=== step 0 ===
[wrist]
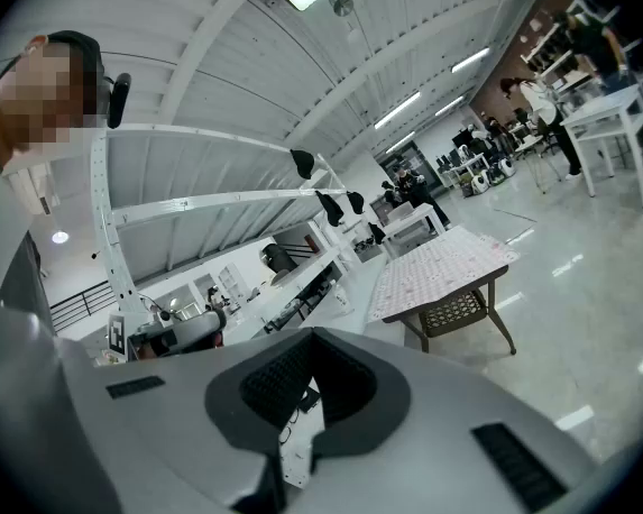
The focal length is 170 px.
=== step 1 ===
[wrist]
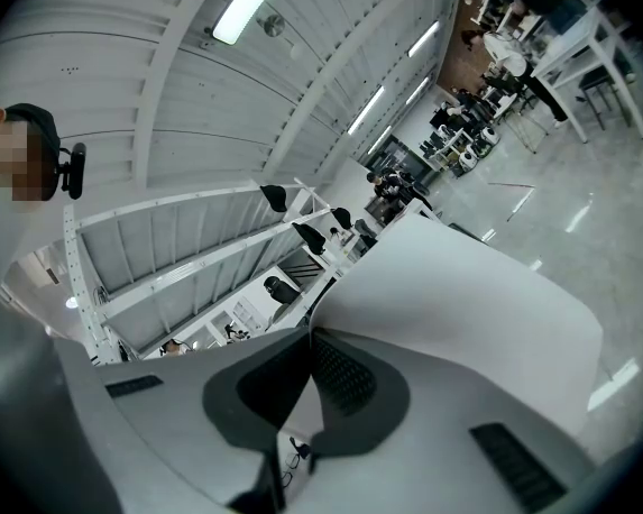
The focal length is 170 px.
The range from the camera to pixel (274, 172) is 2.2m.
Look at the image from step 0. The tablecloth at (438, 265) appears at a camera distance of 0.8m.
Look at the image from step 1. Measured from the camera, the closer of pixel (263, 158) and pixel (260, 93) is pixel (260, 93).
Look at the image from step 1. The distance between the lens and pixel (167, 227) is 0.6m.
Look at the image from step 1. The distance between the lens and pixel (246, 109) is 1.2m.
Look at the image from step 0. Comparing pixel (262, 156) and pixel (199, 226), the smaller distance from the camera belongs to pixel (199, 226).
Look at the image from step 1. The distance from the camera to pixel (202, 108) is 0.9m.
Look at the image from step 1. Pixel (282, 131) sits 1.8m from the camera.
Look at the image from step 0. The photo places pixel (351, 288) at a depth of 1.4m.
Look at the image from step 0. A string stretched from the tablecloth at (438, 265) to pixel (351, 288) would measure 0.8m.
